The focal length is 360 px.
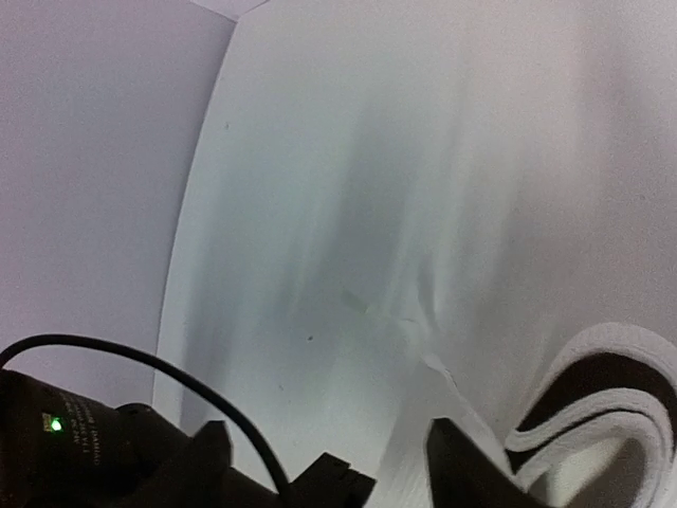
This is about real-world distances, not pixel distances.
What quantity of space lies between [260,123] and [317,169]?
5.03 inches

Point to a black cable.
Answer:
(220, 400)

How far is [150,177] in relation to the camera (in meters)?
0.48

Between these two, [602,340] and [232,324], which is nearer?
[602,340]

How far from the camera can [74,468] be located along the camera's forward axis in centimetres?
8.7

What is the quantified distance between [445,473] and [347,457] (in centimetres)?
19.6

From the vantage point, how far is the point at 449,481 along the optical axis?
7.7 centimetres

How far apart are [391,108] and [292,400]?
0.25 meters

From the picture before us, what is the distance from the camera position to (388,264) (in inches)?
9.55

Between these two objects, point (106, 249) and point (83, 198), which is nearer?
point (83, 198)

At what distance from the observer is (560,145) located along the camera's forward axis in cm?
16.6

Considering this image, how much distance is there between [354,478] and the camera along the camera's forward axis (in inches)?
5.49

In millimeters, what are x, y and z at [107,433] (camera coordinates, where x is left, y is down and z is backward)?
(86, 68, -110)

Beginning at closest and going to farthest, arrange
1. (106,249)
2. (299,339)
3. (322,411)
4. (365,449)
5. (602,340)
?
(602,340)
(365,449)
(322,411)
(299,339)
(106,249)

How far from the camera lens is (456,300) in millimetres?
205

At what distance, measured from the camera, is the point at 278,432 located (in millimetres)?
307

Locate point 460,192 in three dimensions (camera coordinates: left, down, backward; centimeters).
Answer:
(-7.8, -3.8, -20.9)

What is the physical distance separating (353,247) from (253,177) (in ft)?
0.55
